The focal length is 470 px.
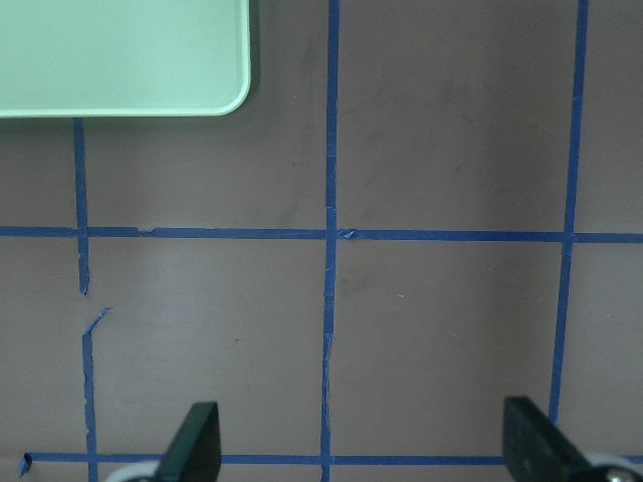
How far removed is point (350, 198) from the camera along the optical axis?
0.458 metres

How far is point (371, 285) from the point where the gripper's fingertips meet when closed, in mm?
311

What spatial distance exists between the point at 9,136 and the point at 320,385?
1.280ft

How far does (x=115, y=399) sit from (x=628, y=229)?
54.9cm

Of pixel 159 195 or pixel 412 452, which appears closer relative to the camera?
pixel 159 195

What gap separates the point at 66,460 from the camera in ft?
1.600

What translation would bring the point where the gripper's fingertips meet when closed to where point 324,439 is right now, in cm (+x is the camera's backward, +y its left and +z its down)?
(-32.9, 1.1, 14.9)

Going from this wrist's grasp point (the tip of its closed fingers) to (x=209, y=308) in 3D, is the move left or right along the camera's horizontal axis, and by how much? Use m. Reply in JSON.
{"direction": "left", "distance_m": 0.126}

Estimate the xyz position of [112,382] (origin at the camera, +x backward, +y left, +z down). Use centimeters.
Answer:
(-47.7, 21.6, 14.3)

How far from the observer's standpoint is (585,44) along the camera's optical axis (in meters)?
0.442

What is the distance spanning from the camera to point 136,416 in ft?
1.584

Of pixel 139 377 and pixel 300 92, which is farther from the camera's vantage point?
pixel 139 377

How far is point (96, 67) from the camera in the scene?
1.434 ft

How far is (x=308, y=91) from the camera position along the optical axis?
0.444 m

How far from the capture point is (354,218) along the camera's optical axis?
1.510 ft

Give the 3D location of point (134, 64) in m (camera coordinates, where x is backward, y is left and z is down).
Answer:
(-0.437, 0.177, -0.167)

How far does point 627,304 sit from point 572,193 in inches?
5.17

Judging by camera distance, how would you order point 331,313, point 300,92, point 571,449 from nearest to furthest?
1. point 571,449
2. point 300,92
3. point 331,313

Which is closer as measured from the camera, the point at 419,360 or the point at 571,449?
the point at 571,449

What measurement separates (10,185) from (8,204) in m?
0.019

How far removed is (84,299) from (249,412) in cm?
20.2

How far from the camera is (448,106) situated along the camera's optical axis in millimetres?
448

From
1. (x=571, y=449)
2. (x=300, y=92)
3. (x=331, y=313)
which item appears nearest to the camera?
(x=571, y=449)

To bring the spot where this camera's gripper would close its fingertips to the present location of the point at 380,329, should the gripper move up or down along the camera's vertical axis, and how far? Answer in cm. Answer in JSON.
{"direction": "down", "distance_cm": 3.1}

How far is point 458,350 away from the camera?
480mm

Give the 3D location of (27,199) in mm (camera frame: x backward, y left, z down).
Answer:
(-452, 287, -42)

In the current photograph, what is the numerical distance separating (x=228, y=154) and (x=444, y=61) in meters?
0.224
